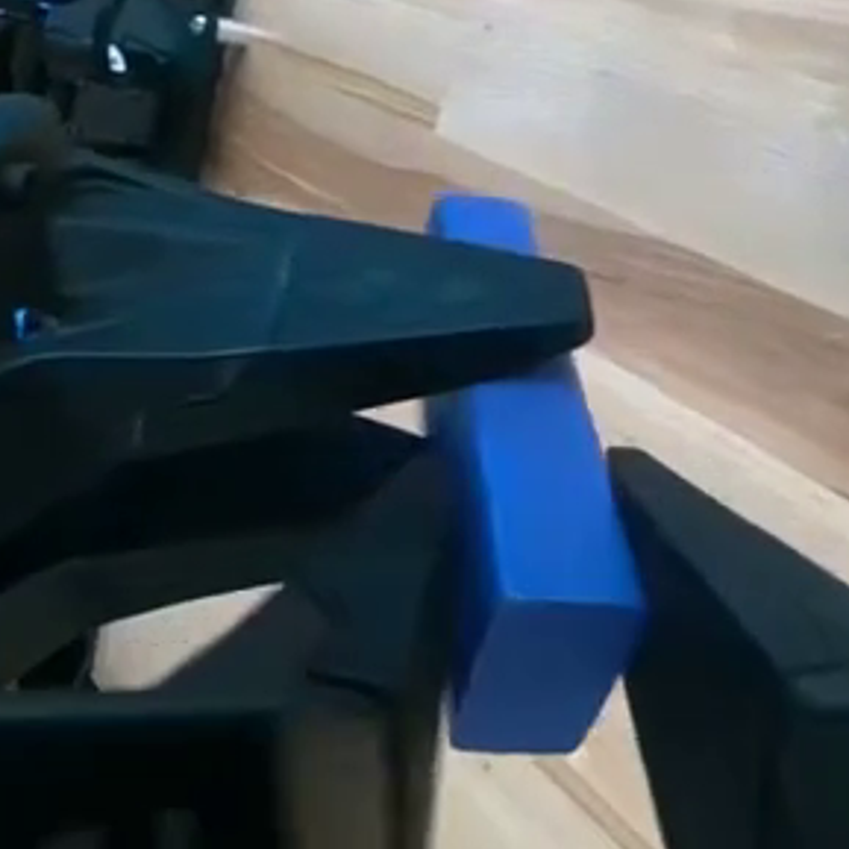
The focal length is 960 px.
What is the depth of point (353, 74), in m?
0.41
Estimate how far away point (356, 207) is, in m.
0.41
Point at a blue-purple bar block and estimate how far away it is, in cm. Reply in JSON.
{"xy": [530, 518], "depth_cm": 9.2}
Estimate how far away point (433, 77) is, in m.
0.38
